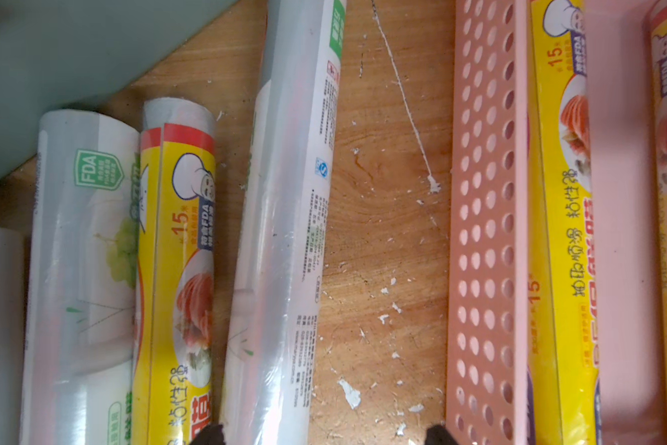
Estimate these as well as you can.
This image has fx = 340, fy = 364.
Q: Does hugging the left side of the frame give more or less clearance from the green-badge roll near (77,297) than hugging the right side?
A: less
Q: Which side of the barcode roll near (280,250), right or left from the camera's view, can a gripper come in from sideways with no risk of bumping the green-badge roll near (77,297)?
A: right
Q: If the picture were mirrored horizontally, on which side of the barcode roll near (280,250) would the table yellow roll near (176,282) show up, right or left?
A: right
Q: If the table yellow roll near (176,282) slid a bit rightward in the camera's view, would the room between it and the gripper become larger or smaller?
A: smaller
